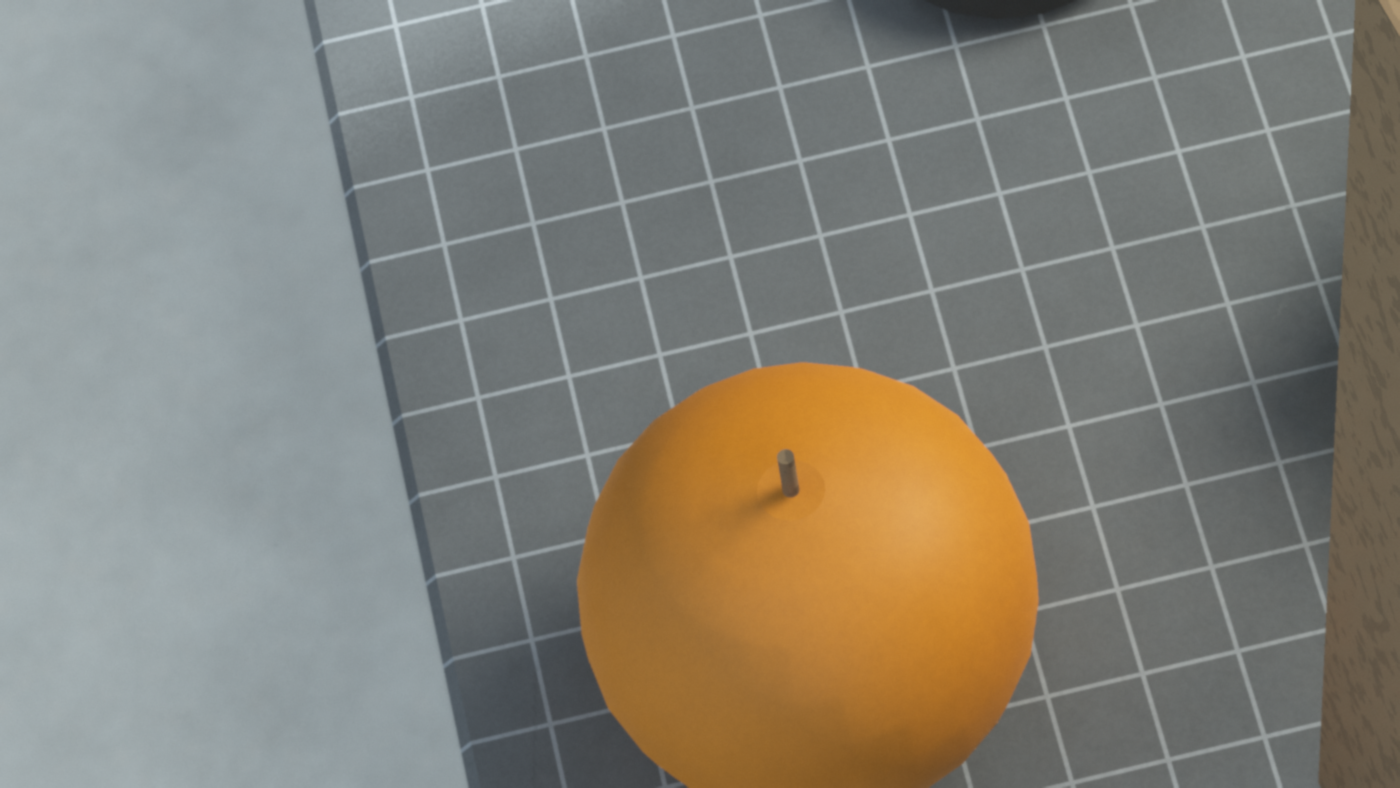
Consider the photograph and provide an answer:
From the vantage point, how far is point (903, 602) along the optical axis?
26.41 inches

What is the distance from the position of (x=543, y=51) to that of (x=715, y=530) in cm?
14.8

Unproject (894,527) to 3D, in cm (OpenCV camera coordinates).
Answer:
(2.8, 2.0, 67.3)

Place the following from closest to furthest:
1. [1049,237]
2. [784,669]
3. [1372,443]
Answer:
1. [1372,443]
2. [784,669]
3. [1049,237]

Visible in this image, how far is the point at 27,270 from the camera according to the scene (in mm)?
1689

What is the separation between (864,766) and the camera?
2.230 feet

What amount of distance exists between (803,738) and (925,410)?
5.4cm

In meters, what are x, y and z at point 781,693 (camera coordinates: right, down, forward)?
(0.012, 0.044, 0.671)

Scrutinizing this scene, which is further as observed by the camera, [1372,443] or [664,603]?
[664,603]

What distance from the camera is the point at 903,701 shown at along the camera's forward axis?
674mm

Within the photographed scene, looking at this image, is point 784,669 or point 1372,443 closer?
point 1372,443

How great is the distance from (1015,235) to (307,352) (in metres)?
0.912

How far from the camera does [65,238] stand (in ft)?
5.559

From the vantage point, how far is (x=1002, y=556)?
0.684 meters

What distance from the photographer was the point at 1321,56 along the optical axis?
781mm

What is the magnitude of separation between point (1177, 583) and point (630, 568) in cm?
10.1

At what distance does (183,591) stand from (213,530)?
0.026 metres

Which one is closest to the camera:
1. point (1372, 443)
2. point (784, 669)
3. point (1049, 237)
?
point (1372, 443)

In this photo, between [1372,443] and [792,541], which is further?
[792,541]

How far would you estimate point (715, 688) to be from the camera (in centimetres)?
67.4

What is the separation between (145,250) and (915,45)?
36.63 inches

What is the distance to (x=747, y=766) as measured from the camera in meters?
0.680

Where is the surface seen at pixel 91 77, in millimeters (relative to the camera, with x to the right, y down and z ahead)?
(-229, -119, 1729)
